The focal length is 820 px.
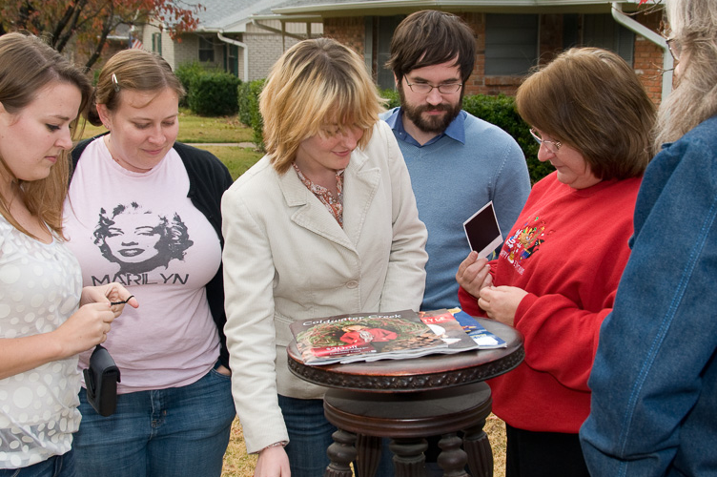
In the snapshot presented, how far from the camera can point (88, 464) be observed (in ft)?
7.93

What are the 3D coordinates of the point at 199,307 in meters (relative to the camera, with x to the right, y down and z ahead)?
(-0.50, 0.22, 2.58)

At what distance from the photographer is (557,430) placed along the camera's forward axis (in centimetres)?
212

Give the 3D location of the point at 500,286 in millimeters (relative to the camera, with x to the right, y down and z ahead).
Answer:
(372, 126, 2146)

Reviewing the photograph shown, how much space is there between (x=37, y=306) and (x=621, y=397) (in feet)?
4.56

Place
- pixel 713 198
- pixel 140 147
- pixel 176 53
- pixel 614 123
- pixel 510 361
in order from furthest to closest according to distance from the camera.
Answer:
pixel 176 53 > pixel 140 147 > pixel 614 123 > pixel 510 361 > pixel 713 198

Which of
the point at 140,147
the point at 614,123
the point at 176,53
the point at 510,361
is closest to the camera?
the point at 510,361

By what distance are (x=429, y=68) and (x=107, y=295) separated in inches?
56.7

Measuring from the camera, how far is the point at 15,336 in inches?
78.6

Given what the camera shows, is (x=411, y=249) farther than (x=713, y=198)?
Yes

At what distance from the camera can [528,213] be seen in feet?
7.90

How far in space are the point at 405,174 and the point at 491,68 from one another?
40.9 feet

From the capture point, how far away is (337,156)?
211 centimetres

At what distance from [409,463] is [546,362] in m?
0.44

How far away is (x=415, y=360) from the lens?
166 centimetres

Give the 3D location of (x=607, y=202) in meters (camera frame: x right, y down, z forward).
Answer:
(0.64, -0.09, 2.09)

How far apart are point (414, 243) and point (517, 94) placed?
0.53 meters

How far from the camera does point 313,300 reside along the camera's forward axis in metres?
2.26

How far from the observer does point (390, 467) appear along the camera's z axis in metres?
2.56

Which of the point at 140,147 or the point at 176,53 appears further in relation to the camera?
the point at 176,53

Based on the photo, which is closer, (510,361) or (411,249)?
(510,361)

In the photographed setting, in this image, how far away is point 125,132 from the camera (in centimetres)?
242

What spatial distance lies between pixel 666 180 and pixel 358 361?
0.69m
